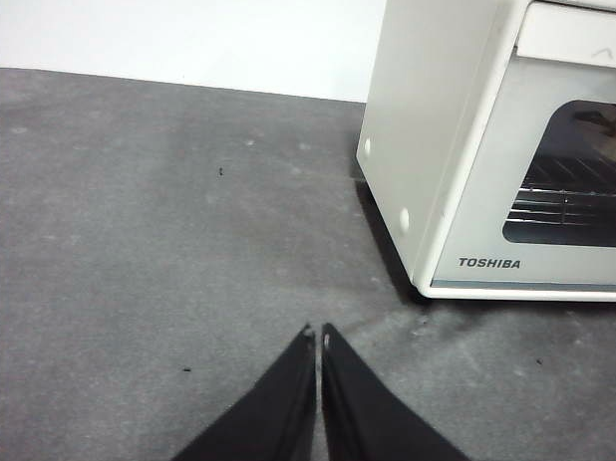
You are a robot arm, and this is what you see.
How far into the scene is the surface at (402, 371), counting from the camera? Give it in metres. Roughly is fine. about 0.27 m
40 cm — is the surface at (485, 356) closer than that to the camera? yes
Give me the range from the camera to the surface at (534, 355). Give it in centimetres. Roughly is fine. about 29 cm
